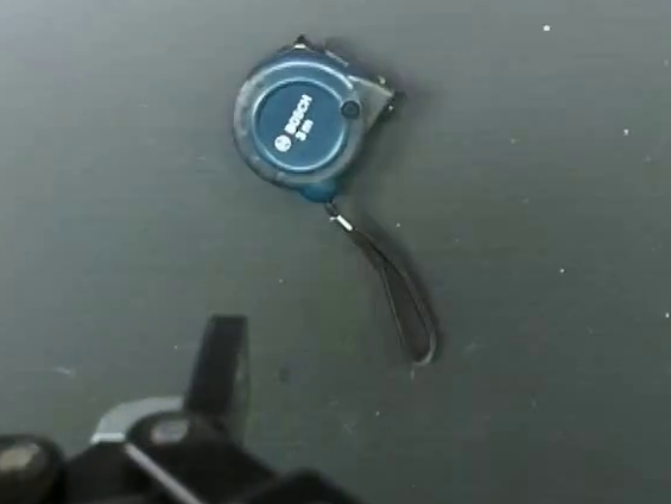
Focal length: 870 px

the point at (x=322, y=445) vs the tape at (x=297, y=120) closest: tape at (x=297, y=120)
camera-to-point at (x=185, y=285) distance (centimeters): 43.9
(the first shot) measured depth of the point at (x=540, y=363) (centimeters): 43.8
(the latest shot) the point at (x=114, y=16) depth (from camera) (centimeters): 39.6
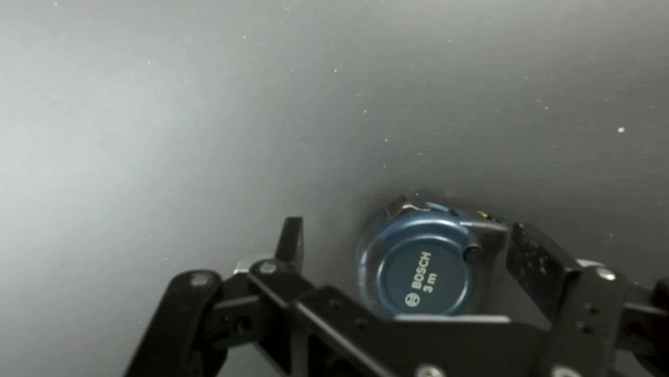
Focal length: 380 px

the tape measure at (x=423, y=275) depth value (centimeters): 16.9
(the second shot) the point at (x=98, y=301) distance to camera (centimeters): 22.4
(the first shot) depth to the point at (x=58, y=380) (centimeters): 46.3
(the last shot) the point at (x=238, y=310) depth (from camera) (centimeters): 11.2
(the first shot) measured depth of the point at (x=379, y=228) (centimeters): 42.0
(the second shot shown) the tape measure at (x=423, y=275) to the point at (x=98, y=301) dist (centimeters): 18.8
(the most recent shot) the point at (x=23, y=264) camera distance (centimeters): 22.4
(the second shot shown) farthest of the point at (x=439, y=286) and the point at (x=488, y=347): point at (x=439, y=286)
